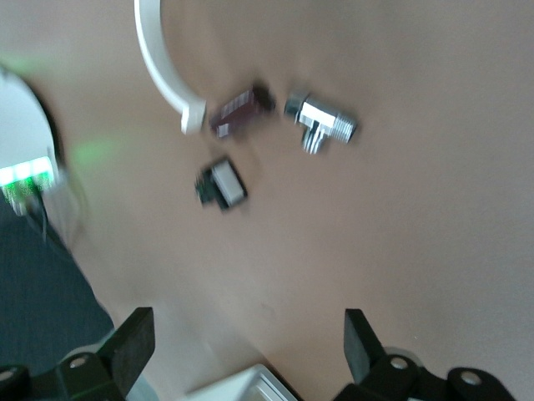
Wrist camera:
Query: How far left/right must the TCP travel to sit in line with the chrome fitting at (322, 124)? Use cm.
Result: 5.2 cm right, approximately.
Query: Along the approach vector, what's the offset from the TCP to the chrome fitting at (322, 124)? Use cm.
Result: About 10.1 cm, forward only.
